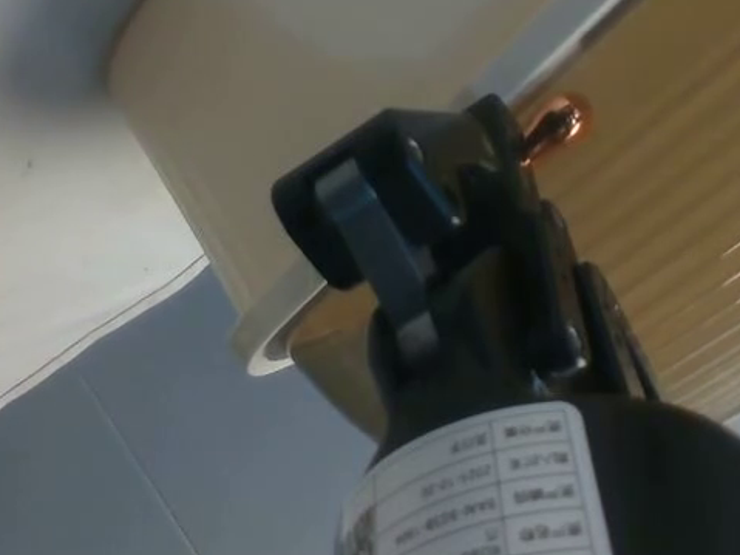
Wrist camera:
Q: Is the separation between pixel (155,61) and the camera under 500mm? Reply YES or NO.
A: YES
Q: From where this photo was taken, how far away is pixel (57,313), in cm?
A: Its depth is about 54.1cm.
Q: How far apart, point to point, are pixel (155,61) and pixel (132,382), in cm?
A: They're about 124.1cm apart.
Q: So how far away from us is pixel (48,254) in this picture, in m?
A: It's about 0.470m away.
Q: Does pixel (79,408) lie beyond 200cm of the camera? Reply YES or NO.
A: NO
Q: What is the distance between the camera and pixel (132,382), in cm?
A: It's about 152.2cm away.
